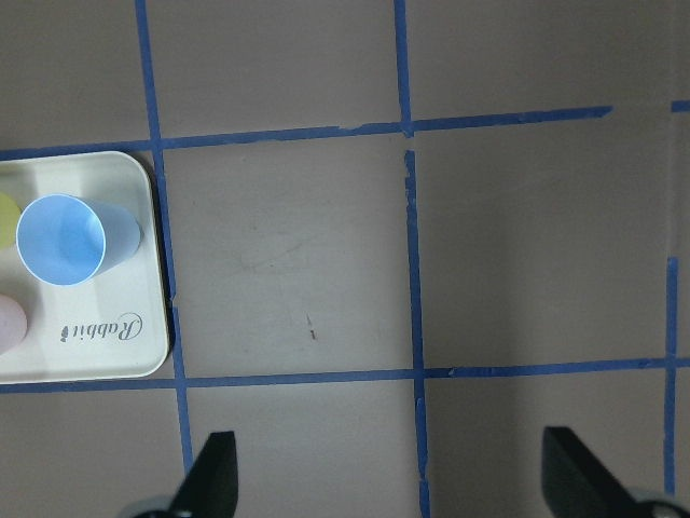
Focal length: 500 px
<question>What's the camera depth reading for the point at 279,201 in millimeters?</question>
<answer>478 millimeters</answer>
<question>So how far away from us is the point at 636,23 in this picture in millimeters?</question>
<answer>441 millimeters</answer>
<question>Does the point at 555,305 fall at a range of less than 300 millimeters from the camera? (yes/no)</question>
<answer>no</answer>
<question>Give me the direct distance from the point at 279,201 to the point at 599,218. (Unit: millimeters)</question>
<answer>300 millimeters</answer>
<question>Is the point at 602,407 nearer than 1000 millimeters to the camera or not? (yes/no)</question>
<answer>yes</answer>
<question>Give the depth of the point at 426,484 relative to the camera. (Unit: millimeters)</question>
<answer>508 millimeters</answer>
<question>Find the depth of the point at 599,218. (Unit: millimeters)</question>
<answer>465 millimeters</answer>
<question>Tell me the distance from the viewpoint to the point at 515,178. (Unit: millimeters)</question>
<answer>464 millimeters</answer>
